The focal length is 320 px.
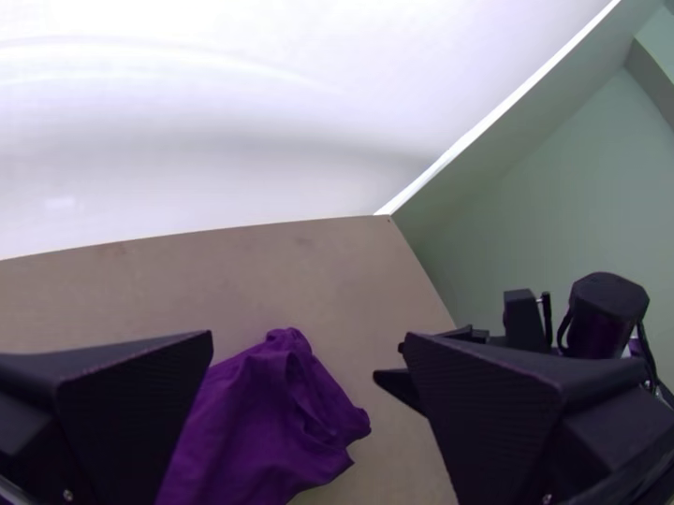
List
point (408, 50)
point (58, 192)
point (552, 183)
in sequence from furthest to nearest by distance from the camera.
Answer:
point (552, 183)
point (408, 50)
point (58, 192)

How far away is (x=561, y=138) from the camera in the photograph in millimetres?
1333

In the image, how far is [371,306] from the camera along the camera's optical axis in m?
0.56

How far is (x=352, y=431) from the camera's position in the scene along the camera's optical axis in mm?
319

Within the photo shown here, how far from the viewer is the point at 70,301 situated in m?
0.26

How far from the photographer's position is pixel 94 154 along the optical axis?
0.953ft

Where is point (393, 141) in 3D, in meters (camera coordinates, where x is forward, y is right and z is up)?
(0.688, 0.130, 0.247)

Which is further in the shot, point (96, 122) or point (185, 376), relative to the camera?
point (96, 122)

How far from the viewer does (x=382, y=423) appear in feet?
1.41

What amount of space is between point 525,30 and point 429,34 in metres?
0.32

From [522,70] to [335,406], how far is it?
887 mm

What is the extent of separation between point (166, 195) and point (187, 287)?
166 millimetres

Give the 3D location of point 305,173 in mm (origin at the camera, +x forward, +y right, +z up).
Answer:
(613, -59, 154)

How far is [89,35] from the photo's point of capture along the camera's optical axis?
0.17 meters

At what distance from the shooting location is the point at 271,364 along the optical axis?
31.0 cm

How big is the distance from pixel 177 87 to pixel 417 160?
27.32 inches

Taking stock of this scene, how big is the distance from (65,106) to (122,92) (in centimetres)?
6.5

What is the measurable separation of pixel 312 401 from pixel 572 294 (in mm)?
277

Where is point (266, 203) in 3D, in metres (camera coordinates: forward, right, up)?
(0.631, -0.140, 0.099)

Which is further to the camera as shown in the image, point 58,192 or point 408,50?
point 408,50

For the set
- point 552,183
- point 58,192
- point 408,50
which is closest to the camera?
point 58,192

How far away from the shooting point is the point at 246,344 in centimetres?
37.6

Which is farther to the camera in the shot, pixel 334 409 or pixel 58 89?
pixel 334 409
